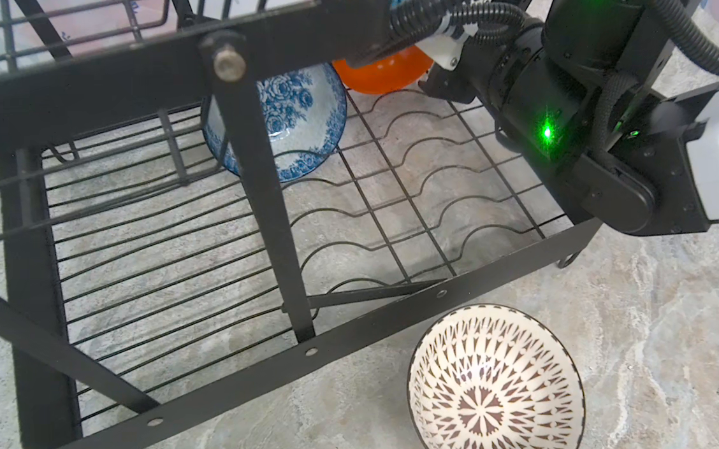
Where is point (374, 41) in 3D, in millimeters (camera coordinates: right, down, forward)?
(6, -52, 141)

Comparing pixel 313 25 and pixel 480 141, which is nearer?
pixel 313 25

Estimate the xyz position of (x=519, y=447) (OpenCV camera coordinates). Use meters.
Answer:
(0.109, 0.143, 0.267)

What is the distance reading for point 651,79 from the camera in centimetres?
23.4

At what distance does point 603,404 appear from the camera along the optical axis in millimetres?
299

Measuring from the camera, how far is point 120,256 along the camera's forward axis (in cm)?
38.0

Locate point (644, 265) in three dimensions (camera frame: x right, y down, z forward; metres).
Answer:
(0.264, 0.035, 0.366)

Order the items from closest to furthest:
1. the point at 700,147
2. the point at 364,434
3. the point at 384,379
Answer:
the point at 700,147 → the point at 364,434 → the point at 384,379

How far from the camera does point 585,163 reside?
0.257m

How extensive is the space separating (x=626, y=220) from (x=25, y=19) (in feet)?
1.412

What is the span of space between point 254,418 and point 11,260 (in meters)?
0.186

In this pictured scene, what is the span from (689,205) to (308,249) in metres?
0.279

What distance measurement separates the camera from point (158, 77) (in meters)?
0.123

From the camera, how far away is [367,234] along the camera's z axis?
0.386 metres

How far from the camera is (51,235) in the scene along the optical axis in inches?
14.62

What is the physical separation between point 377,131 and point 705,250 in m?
0.335

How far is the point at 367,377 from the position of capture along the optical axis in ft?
1.044

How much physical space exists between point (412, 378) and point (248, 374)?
0.101 meters

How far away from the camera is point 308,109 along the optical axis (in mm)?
416

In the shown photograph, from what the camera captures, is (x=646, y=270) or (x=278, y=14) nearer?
(x=278, y=14)

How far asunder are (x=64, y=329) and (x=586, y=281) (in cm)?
41.2

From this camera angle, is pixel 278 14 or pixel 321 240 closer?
pixel 278 14

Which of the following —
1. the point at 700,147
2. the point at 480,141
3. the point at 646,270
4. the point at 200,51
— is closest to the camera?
the point at 200,51
